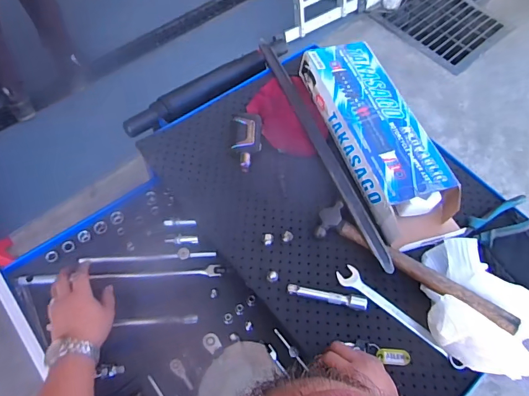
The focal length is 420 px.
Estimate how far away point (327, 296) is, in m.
0.658
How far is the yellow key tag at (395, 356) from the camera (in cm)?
63.1
